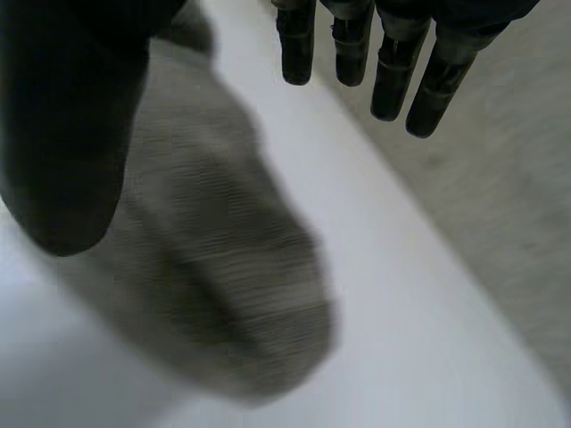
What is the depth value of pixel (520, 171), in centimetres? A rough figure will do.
55
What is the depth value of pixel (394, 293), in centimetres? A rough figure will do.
46
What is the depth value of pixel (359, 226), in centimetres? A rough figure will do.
51
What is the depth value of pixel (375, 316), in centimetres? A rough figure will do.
42
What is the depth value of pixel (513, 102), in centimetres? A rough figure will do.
55
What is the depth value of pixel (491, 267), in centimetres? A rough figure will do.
60
